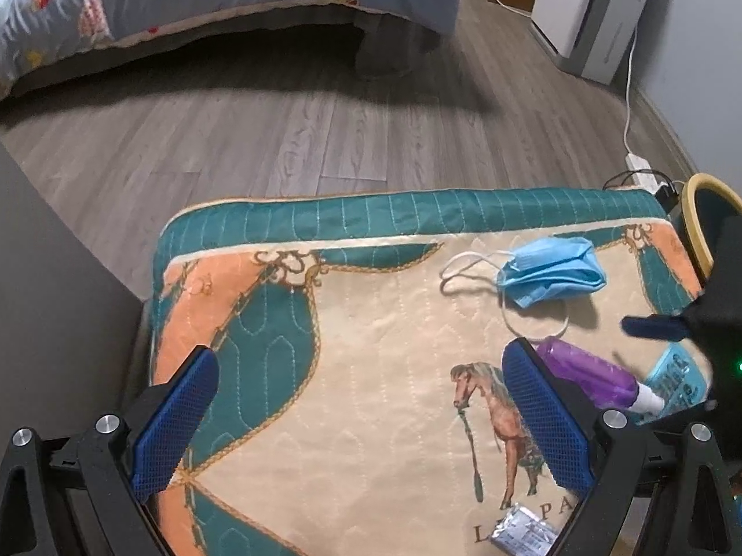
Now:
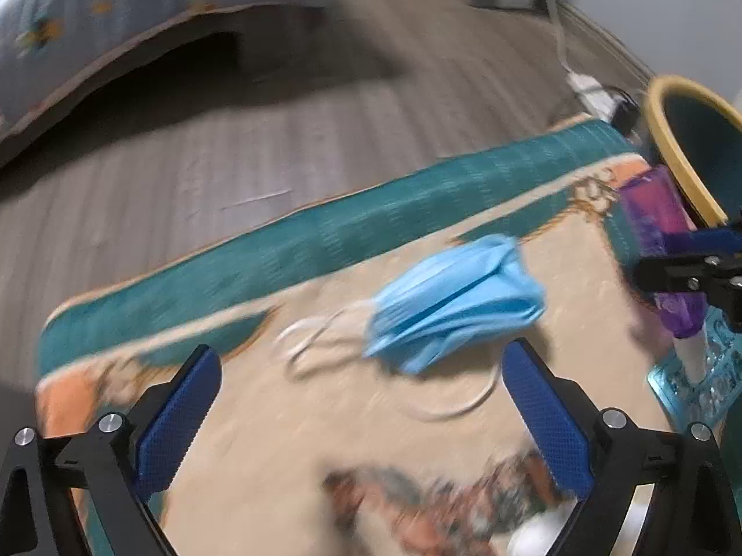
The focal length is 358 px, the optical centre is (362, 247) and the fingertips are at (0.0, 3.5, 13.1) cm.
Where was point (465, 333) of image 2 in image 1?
[560, 286]
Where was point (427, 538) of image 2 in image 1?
[511, 428]
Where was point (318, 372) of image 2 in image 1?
[461, 293]
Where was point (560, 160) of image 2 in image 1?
[621, 208]
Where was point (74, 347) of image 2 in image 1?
[236, 234]
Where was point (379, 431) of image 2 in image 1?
[495, 341]
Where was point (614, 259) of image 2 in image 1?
[642, 280]
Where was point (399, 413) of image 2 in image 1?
[508, 332]
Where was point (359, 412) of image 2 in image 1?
[484, 326]
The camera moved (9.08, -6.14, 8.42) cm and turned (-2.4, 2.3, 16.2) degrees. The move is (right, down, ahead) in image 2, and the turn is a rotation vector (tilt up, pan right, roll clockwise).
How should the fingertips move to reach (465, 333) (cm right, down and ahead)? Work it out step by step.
In image 1: (560, 286)
Lens distortion: too large to triangulate
Depth by eye ≈ 15.5 cm
Right of the camera ≈ 4.7 cm
Down from the camera ≈ 4.0 cm
Offset = (right, down, depth) − fingertips = (4.7, 4.0, 15.5) − (0.0, 3.5, 13.1) = (4.7, 0.5, 2.4) cm
Is that point where the fingertips would close? no
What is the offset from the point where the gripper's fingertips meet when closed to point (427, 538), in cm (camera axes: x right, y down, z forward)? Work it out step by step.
In image 1: (511, 428)
Lens distortion: too large to triangulate
Depth by eye ≈ 13.1 cm
Right of the camera ≈ 3.2 cm
Down from the camera ≈ 14.5 cm
Offset = (right, down, depth) − fingertips = (3.2, 14.5, 13.1) − (0.0, 3.5, 13.1) = (3.2, 11.0, 0.0) cm
Is that point where the fingertips would close? no
